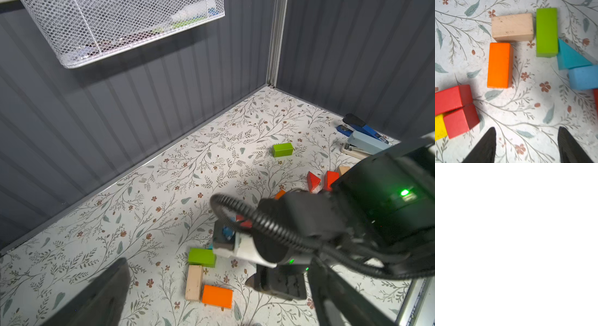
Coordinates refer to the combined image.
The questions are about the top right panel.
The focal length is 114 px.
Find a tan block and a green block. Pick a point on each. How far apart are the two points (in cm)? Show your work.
Tan block: pixel (512, 27), depth ≈ 16.1 cm
Green block: pixel (546, 32), depth ≈ 15.7 cm
Gap across the image ≈ 4.8 cm
Depth gap = 16.1 − 15.7 = 0.4 cm
Distance = √(gap across the image² + depth gap²) = √(4.8² + 0.4²) = 4.8 cm
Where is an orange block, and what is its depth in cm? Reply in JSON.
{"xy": [500, 65], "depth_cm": 15.6}
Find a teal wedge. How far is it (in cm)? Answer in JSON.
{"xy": [569, 58], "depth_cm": 15.3}
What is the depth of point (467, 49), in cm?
19.0
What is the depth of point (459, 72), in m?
0.187
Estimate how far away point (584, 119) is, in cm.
17.3
